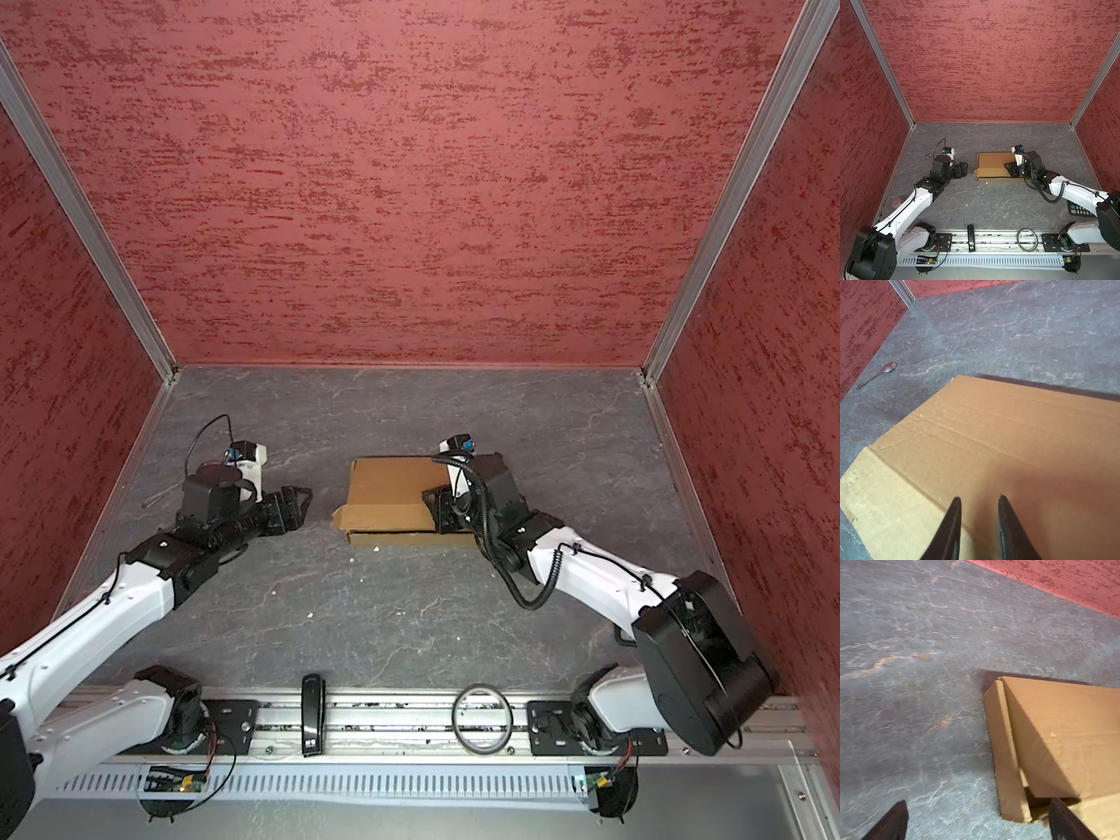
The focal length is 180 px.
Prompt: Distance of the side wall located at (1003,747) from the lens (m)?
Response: 0.227 m.

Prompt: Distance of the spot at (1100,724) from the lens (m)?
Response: 0.233 m.

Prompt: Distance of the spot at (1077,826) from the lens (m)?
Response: 0.072 m.

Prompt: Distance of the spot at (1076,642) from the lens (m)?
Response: 0.462 m.

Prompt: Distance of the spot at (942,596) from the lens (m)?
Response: 0.339 m.

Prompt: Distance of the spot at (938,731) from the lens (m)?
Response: 0.239 m.

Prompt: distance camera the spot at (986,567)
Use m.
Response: 0.457 m.

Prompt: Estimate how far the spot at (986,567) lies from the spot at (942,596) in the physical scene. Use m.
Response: 0.193 m.

